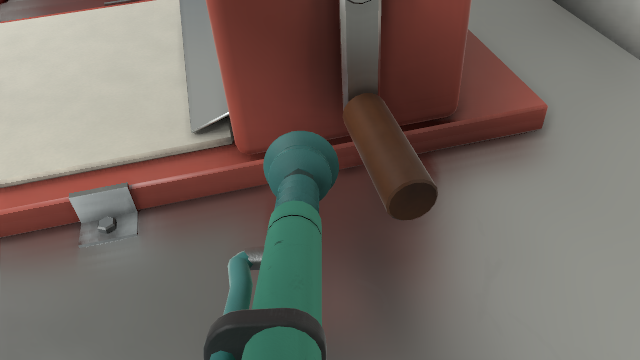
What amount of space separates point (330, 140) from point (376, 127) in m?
0.074

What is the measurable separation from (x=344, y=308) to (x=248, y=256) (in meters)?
0.110

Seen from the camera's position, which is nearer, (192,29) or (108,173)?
(108,173)

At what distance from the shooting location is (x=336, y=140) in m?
0.323

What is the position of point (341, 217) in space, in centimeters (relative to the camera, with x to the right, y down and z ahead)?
(1.2, 2.1, 30.2)

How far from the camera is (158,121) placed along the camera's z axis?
0.340 metres

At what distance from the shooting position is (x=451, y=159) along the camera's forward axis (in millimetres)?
334

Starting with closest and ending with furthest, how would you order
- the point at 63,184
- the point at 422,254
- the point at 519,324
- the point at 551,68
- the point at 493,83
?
1. the point at 519,324
2. the point at 422,254
3. the point at 63,184
4. the point at 493,83
5. the point at 551,68

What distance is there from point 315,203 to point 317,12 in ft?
0.395

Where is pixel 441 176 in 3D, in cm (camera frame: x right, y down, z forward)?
(7.4, -0.2, 32.3)

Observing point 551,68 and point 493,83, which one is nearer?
point 493,83

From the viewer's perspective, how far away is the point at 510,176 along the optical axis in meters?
0.319

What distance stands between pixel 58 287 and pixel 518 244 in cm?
24.2

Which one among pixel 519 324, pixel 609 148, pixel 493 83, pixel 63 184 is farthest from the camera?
pixel 493 83

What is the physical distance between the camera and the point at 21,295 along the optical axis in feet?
0.897

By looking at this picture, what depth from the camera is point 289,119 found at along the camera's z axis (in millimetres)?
302

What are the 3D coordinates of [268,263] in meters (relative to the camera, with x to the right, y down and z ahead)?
(-0.014, 0.023, 0.144)

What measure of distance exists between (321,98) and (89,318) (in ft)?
0.543

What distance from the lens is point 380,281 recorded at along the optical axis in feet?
0.874

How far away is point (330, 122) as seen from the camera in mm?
310

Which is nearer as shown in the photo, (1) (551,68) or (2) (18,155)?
(2) (18,155)

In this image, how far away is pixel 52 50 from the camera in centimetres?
42.6

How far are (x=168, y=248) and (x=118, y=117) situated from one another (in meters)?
0.107
